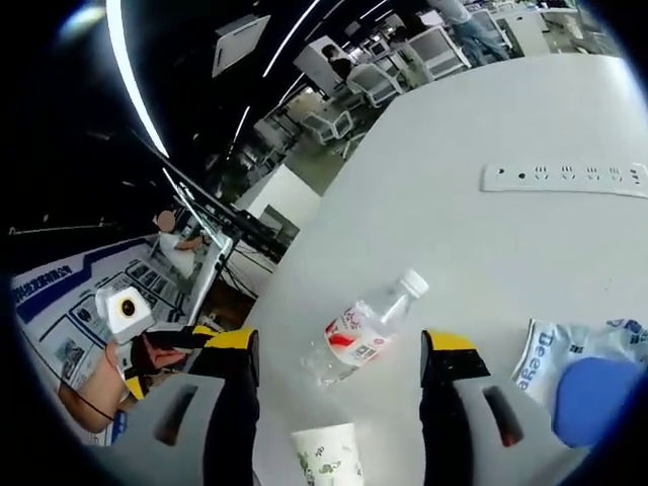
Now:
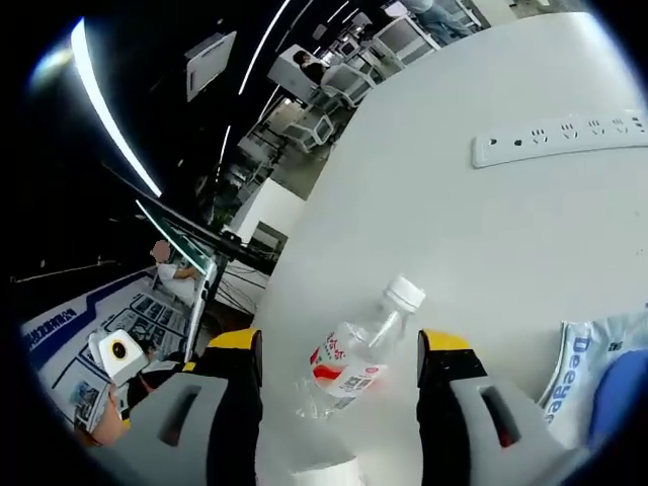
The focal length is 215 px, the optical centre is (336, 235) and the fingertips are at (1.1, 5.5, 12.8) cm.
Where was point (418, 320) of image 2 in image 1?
[417, 314]
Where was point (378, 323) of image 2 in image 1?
[387, 305]
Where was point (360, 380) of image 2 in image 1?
[368, 349]
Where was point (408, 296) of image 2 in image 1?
[416, 285]
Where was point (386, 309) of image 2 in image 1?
[397, 293]
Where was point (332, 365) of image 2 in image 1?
[347, 333]
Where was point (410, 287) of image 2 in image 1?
[418, 279]
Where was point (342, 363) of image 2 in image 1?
[357, 333]
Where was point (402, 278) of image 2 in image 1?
[412, 272]
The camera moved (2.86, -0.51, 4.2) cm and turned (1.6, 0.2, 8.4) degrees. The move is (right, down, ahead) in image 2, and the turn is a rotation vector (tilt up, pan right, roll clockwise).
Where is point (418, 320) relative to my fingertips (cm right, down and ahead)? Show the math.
In image 1: (417, 314)
Lens distortion: too large to triangulate
Estimated depth ≈ 17.2 cm
Right of the camera ≈ 7.4 cm
Down from the camera ≈ 7.6 cm
From the fingertips = (right, down, depth) − fingertips = (7.4, 7.6, 17.2) − (1.1, 5.5, 12.8) = (6.3, 2.1, 4.4) cm
Between the fingers? no
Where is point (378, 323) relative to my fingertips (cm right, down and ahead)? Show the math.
In image 1: (387, 305)
Lens distortion: too large to triangulate
Estimated depth ≈ 15.5 cm
Right of the camera ≈ 3.2 cm
Down from the camera ≈ 6.9 cm
From the fingertips = (right, down, depth) − fingertips = (3.2, 6.9, 15.5) − (1.1, 5.5, 12.8) = (2.1, 1.4, 2.7) cm
Between the fingers? no
